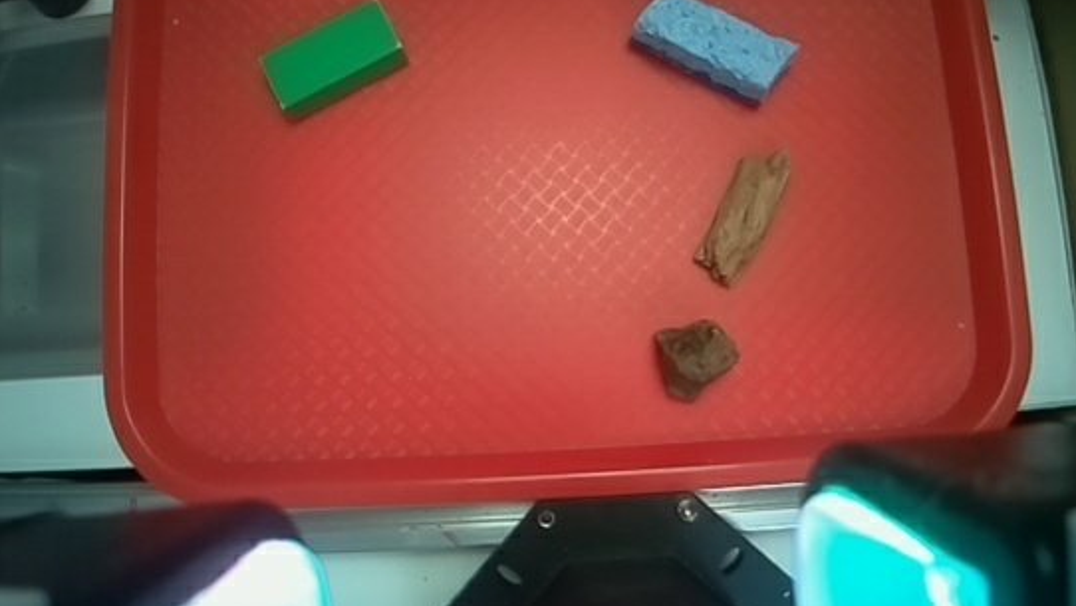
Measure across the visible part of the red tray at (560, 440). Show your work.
True span ≈ 41.3 cm
Edges: (108, 193), (1002, 147)
Apparent span = √((1002 - 108)² + (193 - 147)²) = 895 px
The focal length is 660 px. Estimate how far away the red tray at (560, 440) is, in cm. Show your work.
Distance from the camera = focal length × true span / apparent span = 660 × 41.3 / 895 = 30.5 cm
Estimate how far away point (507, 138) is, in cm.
30.2
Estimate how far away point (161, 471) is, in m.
0.276
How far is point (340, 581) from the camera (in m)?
0.286
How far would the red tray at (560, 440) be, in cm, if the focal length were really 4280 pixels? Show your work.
Distance from the camera = focal length × true span / apparent span = 4280 × 41.3 / 895 = 197.5 cm
